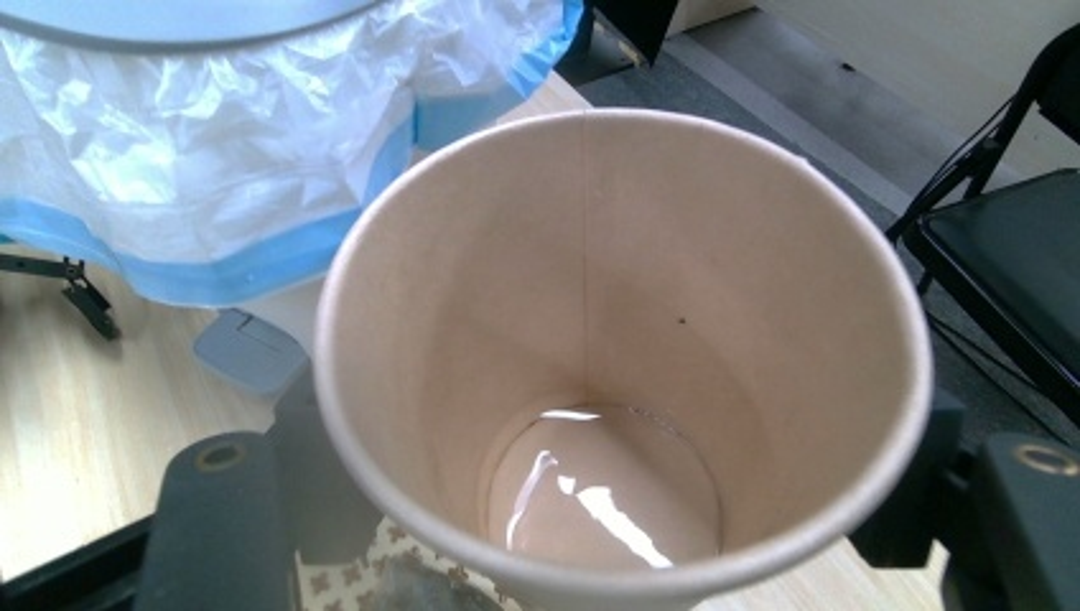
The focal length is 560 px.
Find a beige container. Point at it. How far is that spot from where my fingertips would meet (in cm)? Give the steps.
Where the fingertips would meet: at (582, 337), depth ≈ 11.2 cm
Beige container: at (610, 258), depth ≈ 11.7 cm
Forward = object depth - fingertip depth = 11.7 - 11.2 = 0.5 cm
Right of the fingertips ≈ 0.6 cm
Down from the fingertips ≈ -1.6 cm
Total distance = sqrt(forward^2 + right^2 + down^2) = sqrt(0.5^2 + 0.6^2 + (-1.6)^2) = 1.8 cm
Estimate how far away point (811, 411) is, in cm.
8.5
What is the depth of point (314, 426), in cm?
7.4
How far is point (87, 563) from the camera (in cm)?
6.0
